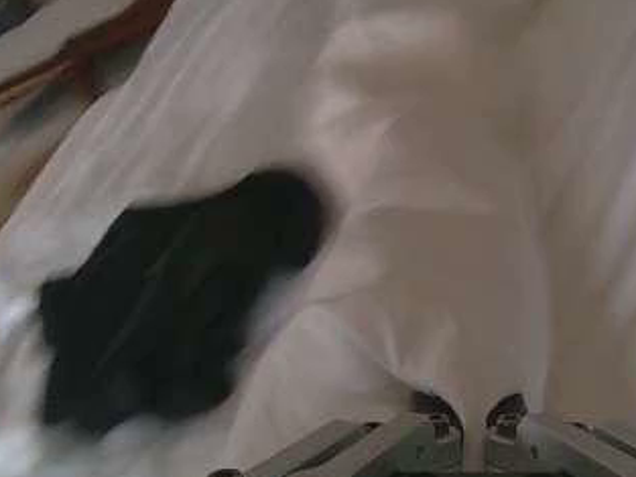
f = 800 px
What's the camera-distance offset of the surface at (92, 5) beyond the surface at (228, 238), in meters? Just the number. 2.864
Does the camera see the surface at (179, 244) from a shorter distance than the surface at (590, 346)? no
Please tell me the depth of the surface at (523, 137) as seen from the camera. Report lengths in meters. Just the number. 0.496
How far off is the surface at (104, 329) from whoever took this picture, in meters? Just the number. 0.725
